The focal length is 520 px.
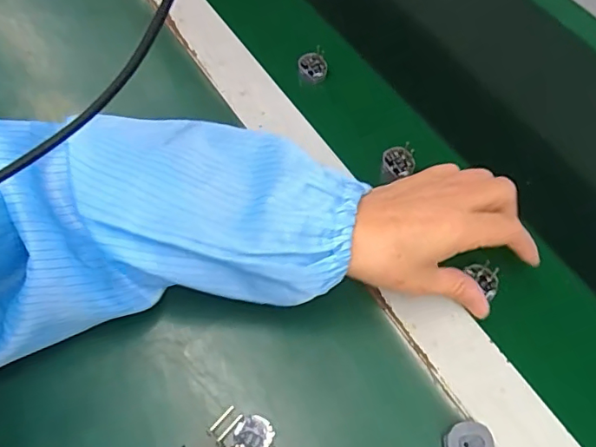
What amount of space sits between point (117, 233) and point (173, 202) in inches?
1.46

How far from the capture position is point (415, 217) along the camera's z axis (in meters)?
0.32

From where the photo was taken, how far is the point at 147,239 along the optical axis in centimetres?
32.9

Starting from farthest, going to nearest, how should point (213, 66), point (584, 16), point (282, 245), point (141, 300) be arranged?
point (584, 16)
point (213, 66)
point (141, 300)
point (282, 245)

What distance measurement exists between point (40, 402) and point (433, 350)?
0.26 metres

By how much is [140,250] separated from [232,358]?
0.323 ft

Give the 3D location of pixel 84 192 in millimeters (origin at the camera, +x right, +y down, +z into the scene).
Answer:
(-133, -21, 341)

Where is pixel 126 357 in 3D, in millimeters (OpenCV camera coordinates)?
(-114, 88, 375)

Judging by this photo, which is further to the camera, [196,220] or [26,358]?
[26,358]

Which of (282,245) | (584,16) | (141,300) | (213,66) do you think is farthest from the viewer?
(584,16)

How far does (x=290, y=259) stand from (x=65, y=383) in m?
0.18

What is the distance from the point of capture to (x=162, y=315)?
381mm

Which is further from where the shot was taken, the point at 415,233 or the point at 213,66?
the point at 213,66

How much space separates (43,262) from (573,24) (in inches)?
24.17

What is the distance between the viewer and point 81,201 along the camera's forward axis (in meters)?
0.34

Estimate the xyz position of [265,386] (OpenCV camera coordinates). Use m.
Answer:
(-0.020, 0.106, 0.361)

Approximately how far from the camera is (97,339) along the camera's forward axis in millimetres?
378

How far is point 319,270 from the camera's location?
12.55 inches

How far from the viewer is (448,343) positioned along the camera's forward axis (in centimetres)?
36.8

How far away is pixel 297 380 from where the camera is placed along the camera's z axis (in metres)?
0.36

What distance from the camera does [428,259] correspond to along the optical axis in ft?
1.08

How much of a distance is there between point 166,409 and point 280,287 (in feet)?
0.38

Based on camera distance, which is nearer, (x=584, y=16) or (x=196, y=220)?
(x=196, y=220)
